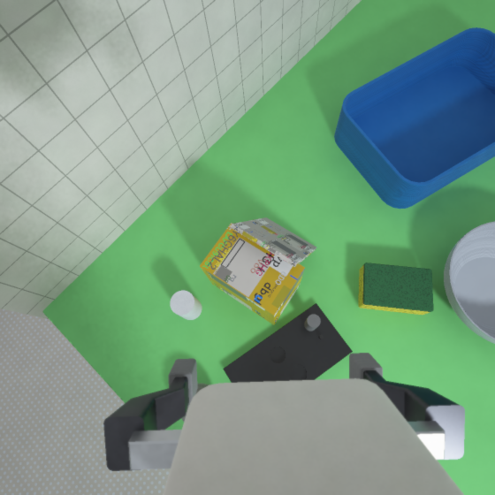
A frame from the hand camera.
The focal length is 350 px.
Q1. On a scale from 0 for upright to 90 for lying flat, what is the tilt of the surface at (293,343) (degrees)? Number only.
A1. 90

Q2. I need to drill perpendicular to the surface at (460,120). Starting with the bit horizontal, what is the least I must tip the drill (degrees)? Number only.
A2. 90

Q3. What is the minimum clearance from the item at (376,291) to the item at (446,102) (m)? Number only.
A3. 0.110

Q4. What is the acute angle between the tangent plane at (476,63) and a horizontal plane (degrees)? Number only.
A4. 90

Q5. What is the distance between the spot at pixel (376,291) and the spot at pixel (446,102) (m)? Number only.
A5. 0.398

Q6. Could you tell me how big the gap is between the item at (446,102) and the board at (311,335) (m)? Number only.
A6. 0.209

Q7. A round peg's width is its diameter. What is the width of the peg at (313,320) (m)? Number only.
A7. 0.018

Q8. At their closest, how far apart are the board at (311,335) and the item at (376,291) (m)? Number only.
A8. 0.050

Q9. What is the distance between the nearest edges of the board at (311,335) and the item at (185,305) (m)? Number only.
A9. 0.086

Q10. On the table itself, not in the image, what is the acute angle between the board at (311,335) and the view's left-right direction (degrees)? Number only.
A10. 34

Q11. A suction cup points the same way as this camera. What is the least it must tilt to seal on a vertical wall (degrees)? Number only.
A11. 71

